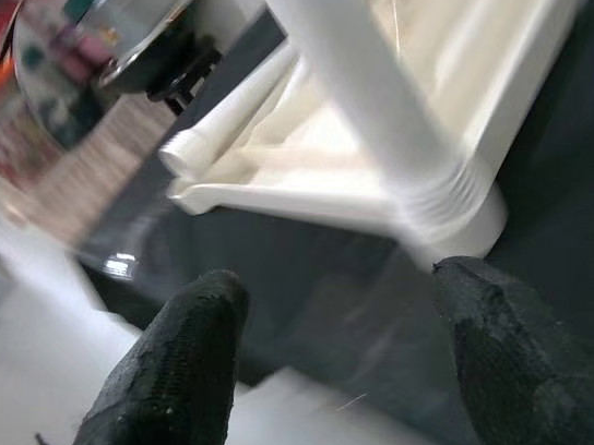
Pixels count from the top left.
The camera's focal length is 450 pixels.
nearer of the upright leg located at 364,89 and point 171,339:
point 171,339
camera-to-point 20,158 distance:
1215mm
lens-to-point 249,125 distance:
480mm
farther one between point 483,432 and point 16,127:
point 16,127
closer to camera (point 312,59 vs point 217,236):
point 312,59
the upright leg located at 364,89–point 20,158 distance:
1287mm
